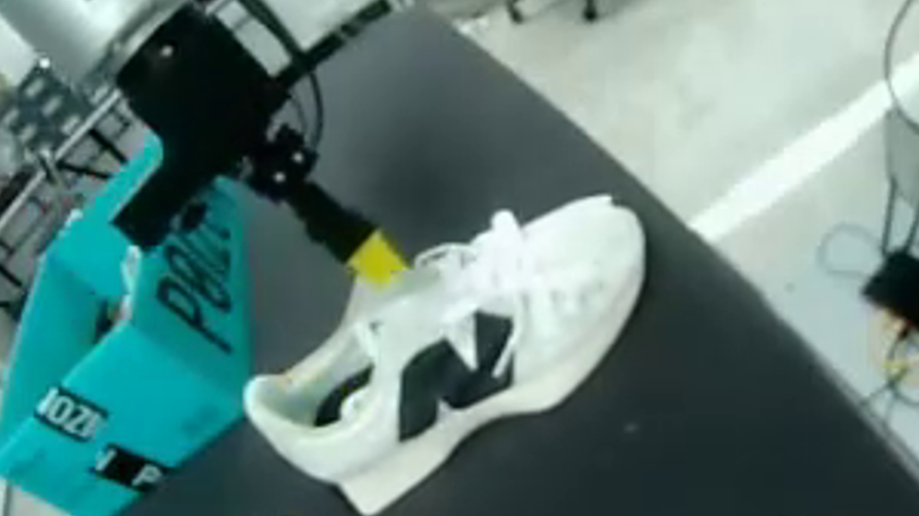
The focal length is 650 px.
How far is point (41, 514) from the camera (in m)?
2.11
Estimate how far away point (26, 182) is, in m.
2.44
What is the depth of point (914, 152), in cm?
95.5
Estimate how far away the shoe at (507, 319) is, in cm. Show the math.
Physical size ~ 27.7 cm
Edges: (280, 457), (643, 237)
Apparent size = sqrt((643 - 280)**2 + (457 - 237)**2) = 424 px
Distance = focal length * physical size / apparent size = 650 * 27.7 / 424 = 42.5 cm
